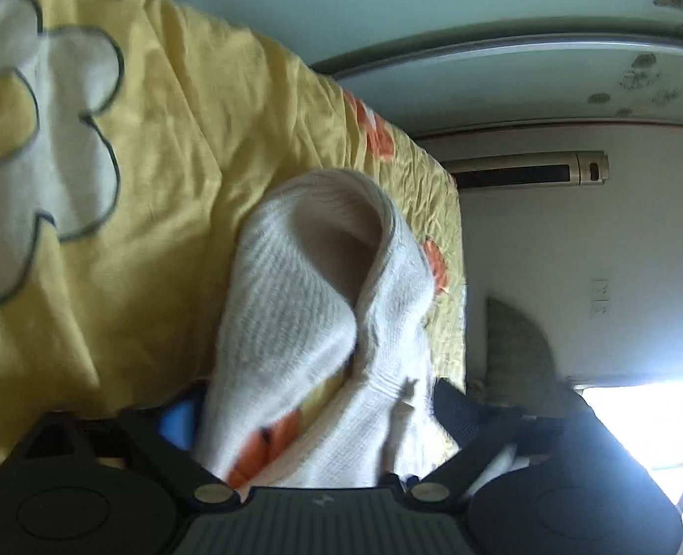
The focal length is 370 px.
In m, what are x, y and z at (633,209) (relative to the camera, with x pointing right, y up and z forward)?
(1.188, 0.291, 1.133)

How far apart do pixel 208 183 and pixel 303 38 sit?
72.5cm

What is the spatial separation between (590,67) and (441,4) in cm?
49.4

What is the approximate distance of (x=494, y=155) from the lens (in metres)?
1.313

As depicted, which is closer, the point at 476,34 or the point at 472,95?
the point at 476,34

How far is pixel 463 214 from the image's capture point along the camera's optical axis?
142.2 cm

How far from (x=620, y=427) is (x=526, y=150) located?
1.364 metres

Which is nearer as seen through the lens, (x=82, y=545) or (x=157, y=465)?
(x=82, y=545)

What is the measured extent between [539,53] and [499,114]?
0.563 metres

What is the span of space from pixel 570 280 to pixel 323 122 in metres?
1.456

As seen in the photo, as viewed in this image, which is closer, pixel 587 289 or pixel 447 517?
pixel 447 517

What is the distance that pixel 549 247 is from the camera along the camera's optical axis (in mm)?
1308

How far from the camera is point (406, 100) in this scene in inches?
41.38

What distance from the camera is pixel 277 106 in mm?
155

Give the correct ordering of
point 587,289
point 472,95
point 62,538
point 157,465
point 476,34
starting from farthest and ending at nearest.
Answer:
point 587,289
point 472,95
point 476,34
point 157,465
point 62,538

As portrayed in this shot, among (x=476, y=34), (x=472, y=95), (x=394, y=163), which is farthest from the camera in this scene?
(x=472, y=95)

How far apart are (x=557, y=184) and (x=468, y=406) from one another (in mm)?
1289

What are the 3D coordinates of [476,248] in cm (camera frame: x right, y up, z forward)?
(54.9, 12.0, 143.4)

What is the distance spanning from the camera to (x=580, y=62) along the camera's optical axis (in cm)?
67.8

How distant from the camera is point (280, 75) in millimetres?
154

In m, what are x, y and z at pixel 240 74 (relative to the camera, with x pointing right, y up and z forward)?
(-0.040, 0.084, 0.132)

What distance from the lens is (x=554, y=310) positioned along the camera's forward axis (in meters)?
1.347

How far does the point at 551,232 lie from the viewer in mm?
1292
